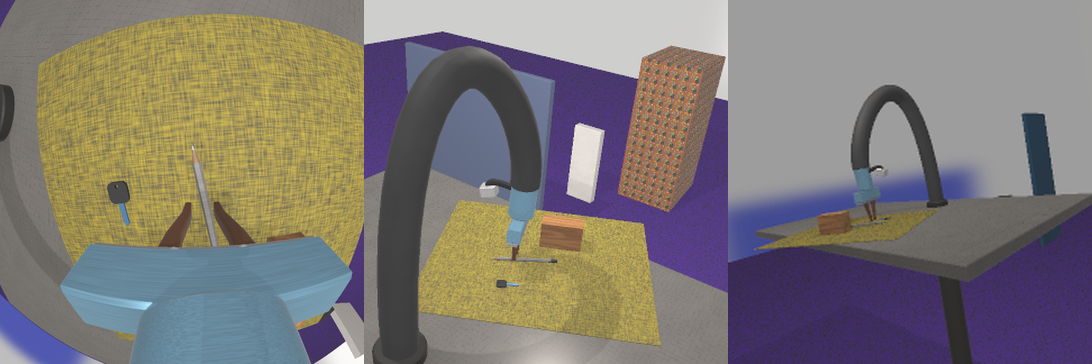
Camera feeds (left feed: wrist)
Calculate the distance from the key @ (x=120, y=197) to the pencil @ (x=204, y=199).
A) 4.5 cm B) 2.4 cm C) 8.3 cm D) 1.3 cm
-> C)
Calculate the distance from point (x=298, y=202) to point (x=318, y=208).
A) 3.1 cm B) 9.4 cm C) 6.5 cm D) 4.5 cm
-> A)
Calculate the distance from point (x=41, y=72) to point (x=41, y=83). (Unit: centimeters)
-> 1.8 cm.
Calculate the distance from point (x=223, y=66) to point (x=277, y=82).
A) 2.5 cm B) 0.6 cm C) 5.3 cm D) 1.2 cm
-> C)
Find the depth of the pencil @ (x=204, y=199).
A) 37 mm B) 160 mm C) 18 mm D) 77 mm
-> B)
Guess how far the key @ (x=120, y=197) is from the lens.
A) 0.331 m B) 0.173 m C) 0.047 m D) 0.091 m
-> B)
